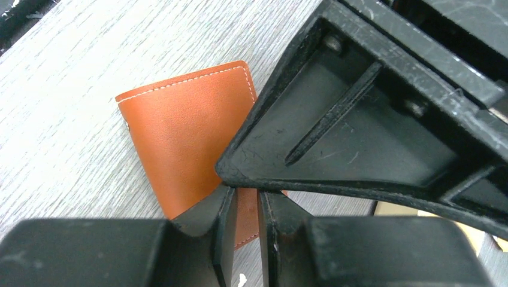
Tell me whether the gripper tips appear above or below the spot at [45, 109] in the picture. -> below
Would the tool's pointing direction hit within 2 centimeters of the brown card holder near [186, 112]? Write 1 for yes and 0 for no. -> 0
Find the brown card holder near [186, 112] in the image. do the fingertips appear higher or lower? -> lower
